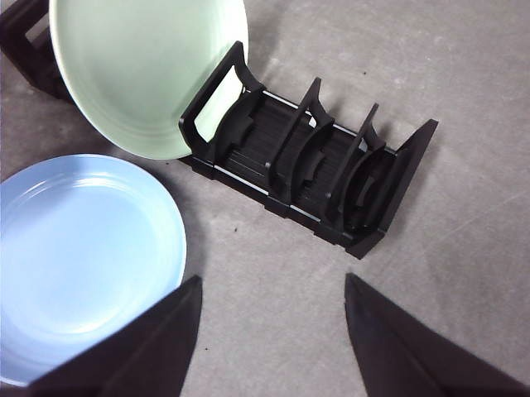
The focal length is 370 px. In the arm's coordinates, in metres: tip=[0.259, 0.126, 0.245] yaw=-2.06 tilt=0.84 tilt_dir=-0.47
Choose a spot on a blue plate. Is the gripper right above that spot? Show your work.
Blue plate: pixel (94, 239)
Spot straight below the gripper: (275, 348)
Offset right in the image ~ -0.163 m
Offset up in the image ~ 0.089 m
Image right, in the arm's axes = (cos(yaw), sin(yaw)) = (cos(-2.06), sin(-2.06)) = (-0.470, -0.883)
Image up, in the arm's axes = (-sin(yaw), cos(yaw)) = (0.883, -0.470)
Move = offset right * image right + offset up * image up = -0.163 * (-0.470, -0.883) + 0.089 * (0.883, -0.470) = (0.155, 0.102) m
New position = tip + move = (0.259, 0.126) + (0.155, 0.102) = (0.414, 0.228) m
Distance to move = sqrt(0.155**2 + 0.102**2) = 0.186 m
Lined up (within 0.02 m)? 0.186 >= 0.02, so no
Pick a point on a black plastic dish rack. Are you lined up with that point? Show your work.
Black plastic dish rack: pixel (335, 198)
Spot straight below the gripper: (275, 348)
Offset right in the image ~ 0.048 m
Offset up in the image ~ 0.107 m
Image right, in the arm's axes = (cos(yaw), sin(yaw)) = (cos(-2.06), sin(-2.06)) = (-0.470, -0.883)
Image up, in the arm's axes = (-sin(yaw), cos(yaw)) = (0.883, -0.470)
Move = offset right * image right + offset up * image up = 0.048 * (-0.470, -0.883) + 0.107 * (0.883, -0.470) = (0.072, -0.093) m
New position = tip + move = (0.259, 0.126) + (0.072, -0.093) = (0.331, 0.033) m
Distance to move = sqrt(0.072**2 + (-0.093)**2) = 0.118 m
Lined up (within 0.02 m)? 0.118 >= 0.02, so no
